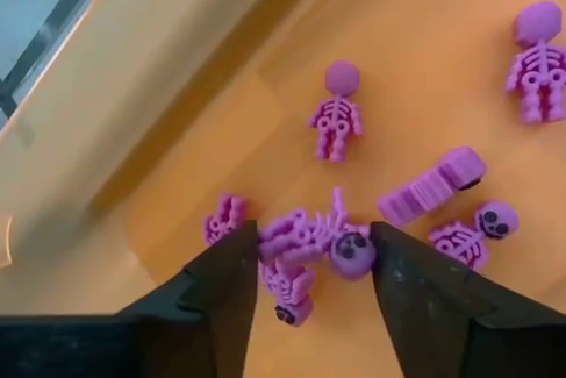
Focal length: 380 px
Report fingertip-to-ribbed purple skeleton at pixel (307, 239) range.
9 millimeters.
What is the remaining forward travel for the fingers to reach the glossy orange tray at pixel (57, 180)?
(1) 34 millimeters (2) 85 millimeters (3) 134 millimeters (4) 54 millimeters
(1) 34 millimeters
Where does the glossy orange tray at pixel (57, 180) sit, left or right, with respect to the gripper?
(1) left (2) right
(1) left
